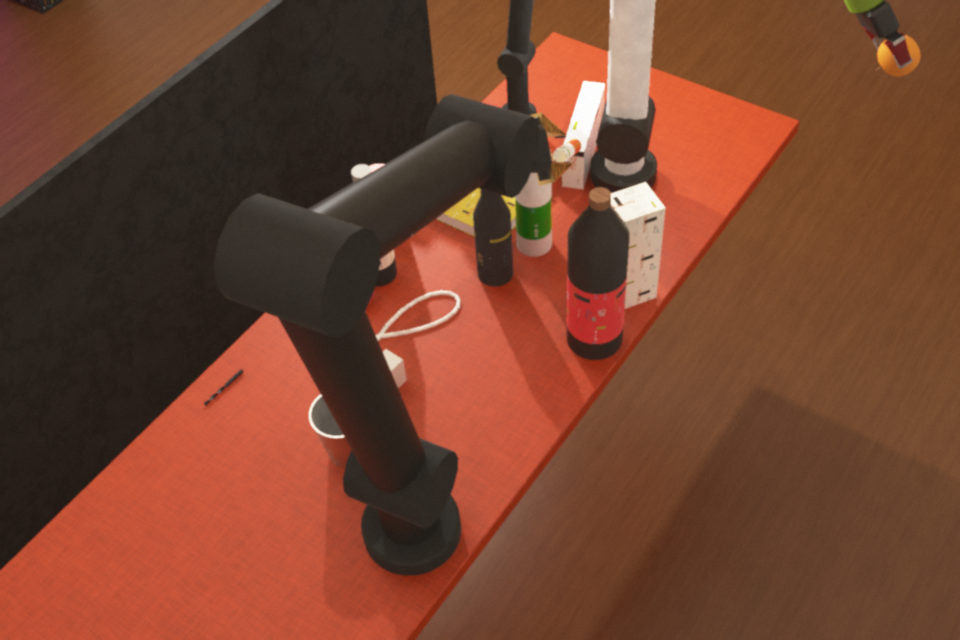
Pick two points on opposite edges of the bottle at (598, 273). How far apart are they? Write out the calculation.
Physical span ≈ 8.5 cm
Opposite edges: (567, 271), (626, 275)
Span in pixels = sqrt((626 - 567)^2 + (275 - 271)^2) = 59 px
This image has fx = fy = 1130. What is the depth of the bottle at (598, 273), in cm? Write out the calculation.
Depth = focal length * physical span / span in pixels = 1130 * 8.5 / 59 = 162.8 cm
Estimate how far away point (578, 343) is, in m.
1.74
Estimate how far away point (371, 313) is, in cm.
184.3
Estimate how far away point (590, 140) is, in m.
1.99
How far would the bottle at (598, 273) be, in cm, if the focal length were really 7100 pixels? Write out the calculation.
Depth = focal length * physical span / span in pixels = 7100 * 8.5 / 59 = 1022.9 cm
